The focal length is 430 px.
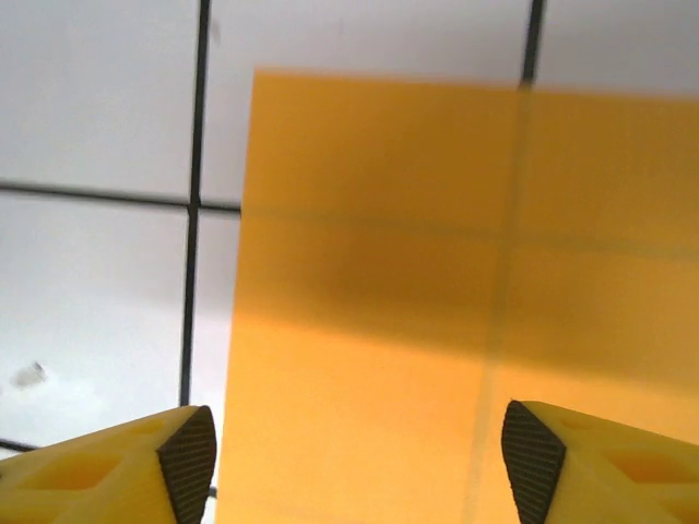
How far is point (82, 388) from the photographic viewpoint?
15.9cm

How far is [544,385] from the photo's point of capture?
128 mm

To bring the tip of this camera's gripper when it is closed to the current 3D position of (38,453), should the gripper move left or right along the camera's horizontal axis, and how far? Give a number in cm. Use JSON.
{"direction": "left", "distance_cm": 5.3}

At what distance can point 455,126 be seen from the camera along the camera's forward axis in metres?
0.125

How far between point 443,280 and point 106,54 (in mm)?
134

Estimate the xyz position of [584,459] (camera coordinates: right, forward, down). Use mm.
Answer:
(36, 65, 29)

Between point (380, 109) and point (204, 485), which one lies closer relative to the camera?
point (204, 485)

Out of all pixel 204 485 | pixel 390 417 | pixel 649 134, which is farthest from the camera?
pixel 390 417

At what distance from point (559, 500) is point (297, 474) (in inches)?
3.83

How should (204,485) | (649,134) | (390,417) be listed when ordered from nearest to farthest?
(204,485), (649,134), (390,417)

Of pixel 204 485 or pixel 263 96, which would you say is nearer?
pixel 204 485

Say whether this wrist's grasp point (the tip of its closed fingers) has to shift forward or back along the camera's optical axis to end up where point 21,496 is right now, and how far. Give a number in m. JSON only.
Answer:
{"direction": "back", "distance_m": 0.034}

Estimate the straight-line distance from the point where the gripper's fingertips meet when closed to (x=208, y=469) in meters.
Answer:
0.034

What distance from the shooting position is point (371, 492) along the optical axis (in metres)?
0.141

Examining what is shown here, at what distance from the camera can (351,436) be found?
5.54 inches

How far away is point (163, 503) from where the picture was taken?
2.83 inches

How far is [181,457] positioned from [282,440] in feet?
0.232

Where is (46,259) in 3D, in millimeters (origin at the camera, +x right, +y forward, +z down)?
(-111, 156, -3)

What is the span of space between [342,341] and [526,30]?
0.105m

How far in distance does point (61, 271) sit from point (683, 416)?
20.6cm

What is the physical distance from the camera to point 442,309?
0.131 m

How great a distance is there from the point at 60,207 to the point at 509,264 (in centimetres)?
15.4

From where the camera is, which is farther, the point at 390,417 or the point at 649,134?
the point at 390,417

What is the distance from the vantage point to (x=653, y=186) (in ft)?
0.383

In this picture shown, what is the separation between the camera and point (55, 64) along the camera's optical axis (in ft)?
0.483

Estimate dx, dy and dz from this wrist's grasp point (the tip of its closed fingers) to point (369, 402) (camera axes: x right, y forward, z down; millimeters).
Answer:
(5, 45, 9)

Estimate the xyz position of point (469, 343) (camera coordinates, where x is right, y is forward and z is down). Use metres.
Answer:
(0.036, 0.130, 0.023)
